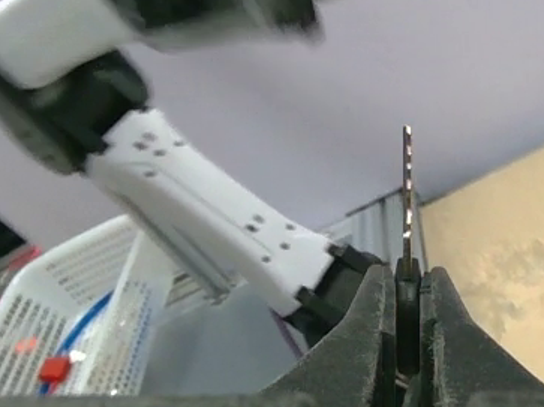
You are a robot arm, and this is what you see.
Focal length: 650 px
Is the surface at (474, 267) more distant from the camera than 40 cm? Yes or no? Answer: Yes.
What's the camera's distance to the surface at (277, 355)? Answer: 74.9 cm.
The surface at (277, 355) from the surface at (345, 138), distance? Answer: 26.9 cm.
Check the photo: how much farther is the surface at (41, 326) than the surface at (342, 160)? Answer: 21.4 cm.
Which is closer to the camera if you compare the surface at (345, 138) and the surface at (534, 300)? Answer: The surface at (534, 300).
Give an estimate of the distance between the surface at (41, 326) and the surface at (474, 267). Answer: 66.4 cm.
